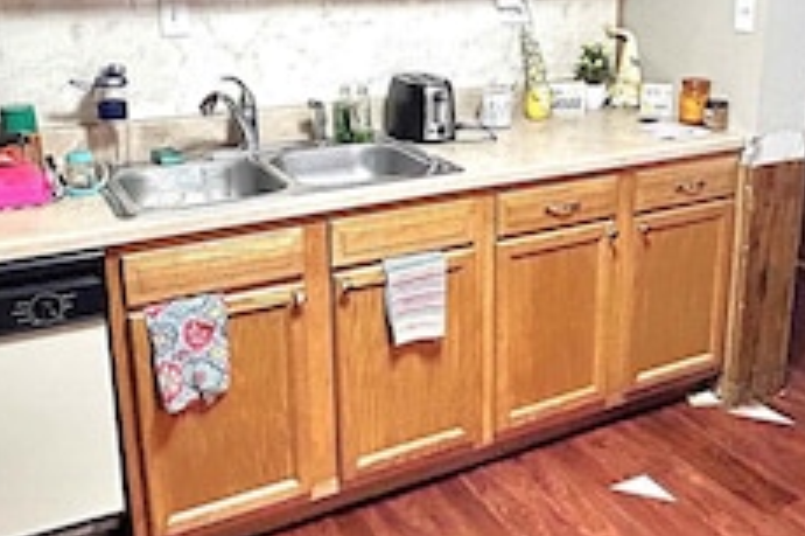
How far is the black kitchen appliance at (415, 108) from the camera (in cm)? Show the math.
Endpoints: (383, 108), (455, 108)
True size ≈ 20.5 cm
Apparent size = 455 − 383 = 72 px
Focal length ≈ 920 px
Distance from the camera = focal length × true size / apparent size = 920 × 20.5 / 72 = 261.9 cm
